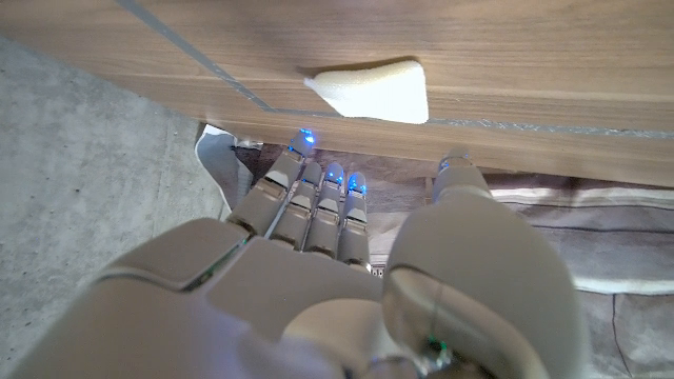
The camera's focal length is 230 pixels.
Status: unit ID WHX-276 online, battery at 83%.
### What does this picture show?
It shows my robotic hand with blue-lit fingertips near a pale, spongy-looking item on a taped wooden surface.

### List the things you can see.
A pale spongy item, a wood-grain surface, grey tape, striped fabric, a mottled grey surface and my robotic hand.

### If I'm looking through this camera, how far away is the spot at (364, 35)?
~16.1cm

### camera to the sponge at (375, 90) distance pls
~20.0cm

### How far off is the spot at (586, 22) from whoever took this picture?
~12.5cm

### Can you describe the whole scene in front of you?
My robotic hand reaches toward a wood-grain surface with strips of grey tape on it, where a pale, soft-looking wedge-shaped item rests. Blue light shines on some of my fingertips. Beyond the surface there is rumpled brownish-grey fabric with pale stripes, and a mottled grey surface lies to the left.

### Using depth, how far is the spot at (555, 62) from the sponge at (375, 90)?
~12.3cm

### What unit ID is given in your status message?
WHX-276

